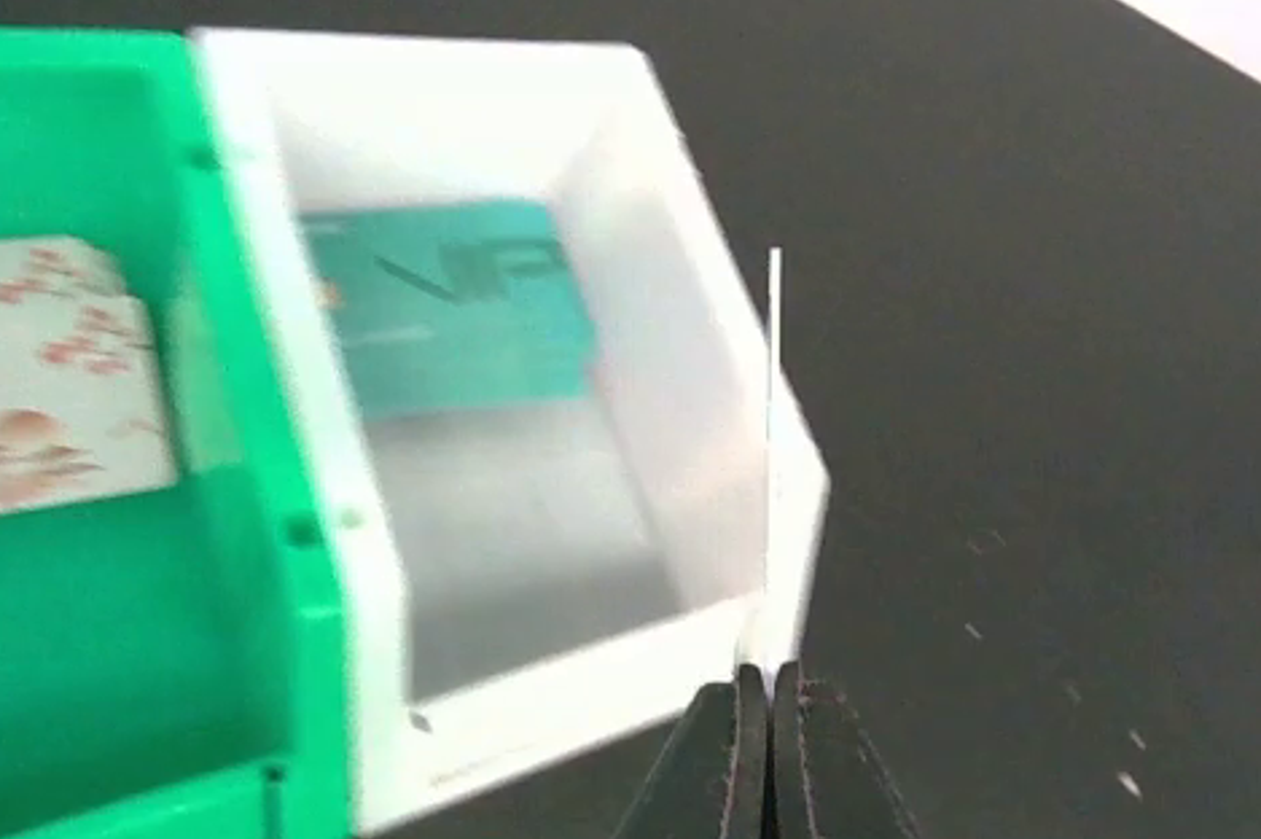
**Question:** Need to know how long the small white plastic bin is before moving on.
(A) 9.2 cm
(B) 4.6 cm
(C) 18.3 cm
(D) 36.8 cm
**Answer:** (C)

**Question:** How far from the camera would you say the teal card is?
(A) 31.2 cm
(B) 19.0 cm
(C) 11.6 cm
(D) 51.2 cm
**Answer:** (A)

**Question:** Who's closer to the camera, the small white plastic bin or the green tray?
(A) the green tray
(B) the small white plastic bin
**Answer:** (A)

